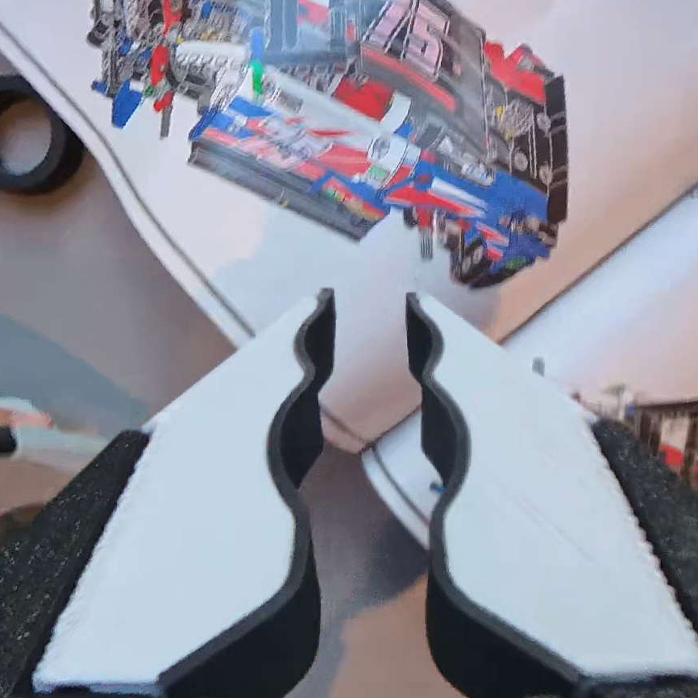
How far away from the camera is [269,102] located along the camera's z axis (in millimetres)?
229

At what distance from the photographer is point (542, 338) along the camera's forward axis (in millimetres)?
230

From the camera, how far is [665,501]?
0.081 meters

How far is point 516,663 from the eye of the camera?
0.214ft

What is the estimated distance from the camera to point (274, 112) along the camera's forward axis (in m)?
0.229

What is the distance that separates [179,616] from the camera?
6.9 centimetres

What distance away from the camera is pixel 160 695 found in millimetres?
62
